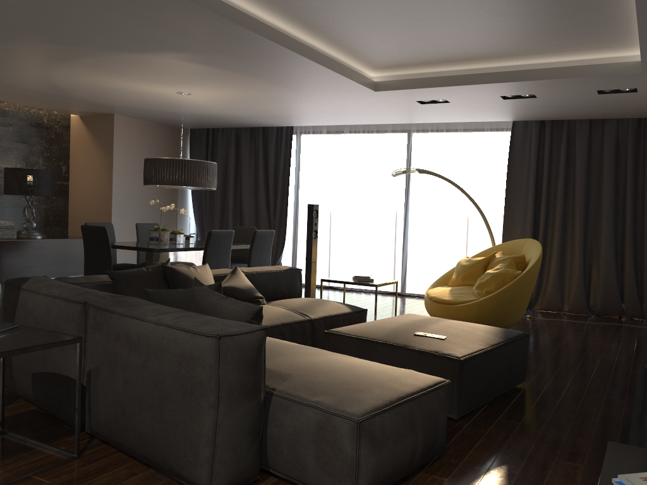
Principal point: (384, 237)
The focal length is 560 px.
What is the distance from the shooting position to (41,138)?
317 inches

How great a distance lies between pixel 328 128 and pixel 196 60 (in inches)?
152

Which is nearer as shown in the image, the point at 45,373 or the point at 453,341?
the point at 45,373

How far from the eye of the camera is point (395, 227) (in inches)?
331

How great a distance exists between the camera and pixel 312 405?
2289mm

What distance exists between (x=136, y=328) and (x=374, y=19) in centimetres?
293

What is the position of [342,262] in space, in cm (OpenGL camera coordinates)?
(-66, -40, -870)

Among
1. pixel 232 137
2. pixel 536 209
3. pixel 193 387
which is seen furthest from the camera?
pixel 232 137

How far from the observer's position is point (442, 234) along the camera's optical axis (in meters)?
8.17

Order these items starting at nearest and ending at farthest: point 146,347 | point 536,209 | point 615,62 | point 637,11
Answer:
point 146,347
point 637,11
point 615,62
point 536,209

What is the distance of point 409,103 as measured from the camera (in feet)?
21.2

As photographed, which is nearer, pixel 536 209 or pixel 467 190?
pixel 536 209

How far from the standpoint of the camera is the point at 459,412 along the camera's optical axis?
10.5ft

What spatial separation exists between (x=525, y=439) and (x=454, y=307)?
2.43 m

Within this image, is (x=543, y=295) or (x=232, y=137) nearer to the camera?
(x=543, y=295)

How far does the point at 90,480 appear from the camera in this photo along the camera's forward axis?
7.70 feet

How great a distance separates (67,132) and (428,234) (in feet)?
18.6

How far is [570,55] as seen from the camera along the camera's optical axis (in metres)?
4.98

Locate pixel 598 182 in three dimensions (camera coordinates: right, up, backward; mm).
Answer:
(2737, 701, -7107)

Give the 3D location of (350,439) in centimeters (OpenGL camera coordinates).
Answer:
(-13, -79, -216)

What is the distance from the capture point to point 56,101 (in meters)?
7.29

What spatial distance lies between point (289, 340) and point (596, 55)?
362cm

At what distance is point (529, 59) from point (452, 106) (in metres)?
1.47
